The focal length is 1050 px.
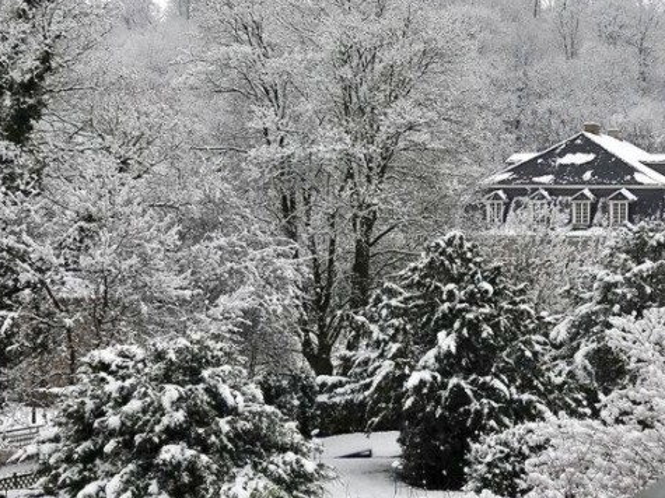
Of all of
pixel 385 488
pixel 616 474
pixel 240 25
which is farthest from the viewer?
pixel 240 25

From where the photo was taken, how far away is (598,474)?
9817 millimetres

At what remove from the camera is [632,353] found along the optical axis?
39.3 feet

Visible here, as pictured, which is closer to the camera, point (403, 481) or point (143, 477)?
point (143, 477)

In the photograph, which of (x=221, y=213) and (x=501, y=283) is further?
(x=221, y=213)

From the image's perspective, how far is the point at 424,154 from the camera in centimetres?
2632

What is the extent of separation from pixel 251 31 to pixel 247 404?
51.4ft

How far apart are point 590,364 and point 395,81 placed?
361 inches

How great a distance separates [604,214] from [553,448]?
36.5 m

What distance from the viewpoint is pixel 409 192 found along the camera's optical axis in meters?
26.3

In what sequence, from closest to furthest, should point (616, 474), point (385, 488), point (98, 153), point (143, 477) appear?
point (616, 474) → point (143, 477) → point (385, 488) → point (98, 153)

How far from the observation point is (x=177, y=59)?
29.4 meters

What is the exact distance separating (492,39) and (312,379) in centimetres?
5432

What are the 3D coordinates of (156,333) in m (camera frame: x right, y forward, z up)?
(-3.40, 20.46, -1.64)

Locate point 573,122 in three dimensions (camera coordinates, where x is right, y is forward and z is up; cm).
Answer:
(1621, 6977, 854)

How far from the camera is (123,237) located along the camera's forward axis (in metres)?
20.1

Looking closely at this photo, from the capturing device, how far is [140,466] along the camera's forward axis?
14299 millimetres

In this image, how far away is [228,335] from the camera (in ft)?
69.0

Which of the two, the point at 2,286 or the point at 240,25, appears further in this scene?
the point at 240,25

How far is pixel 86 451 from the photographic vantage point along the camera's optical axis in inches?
578

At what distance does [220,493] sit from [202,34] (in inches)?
707

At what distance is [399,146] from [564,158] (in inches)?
1030

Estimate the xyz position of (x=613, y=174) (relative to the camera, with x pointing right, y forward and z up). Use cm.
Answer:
(1333, 4890, 356)
